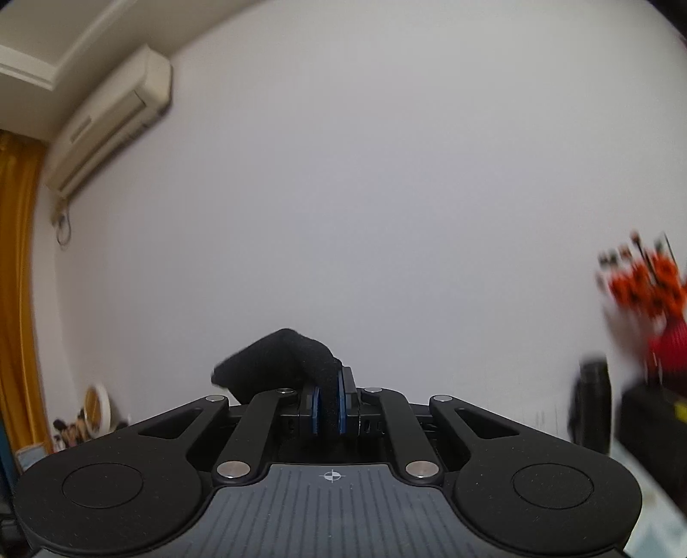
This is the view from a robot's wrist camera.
(1) How far from the camera would you say the spot at x=85, y=279 is? (Unit: millimeters) Just the number.
Solution: 1122
(2) Can you see an air conditioner? (Y/N)
Solution: Y.
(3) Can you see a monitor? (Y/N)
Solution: N.
(4) How far off is the spot at x=121, y=329 from whoever took this picture? (Unit: millimeters) Just the number.
Solution: 1010
(5) Tell me how far into the scene the wall at x=387, y=193 sits, measured from the camera. (Unit: millimeters) Just the number.
Solution: 704
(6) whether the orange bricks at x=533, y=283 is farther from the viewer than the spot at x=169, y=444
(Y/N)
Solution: Can't see any orange bricks.
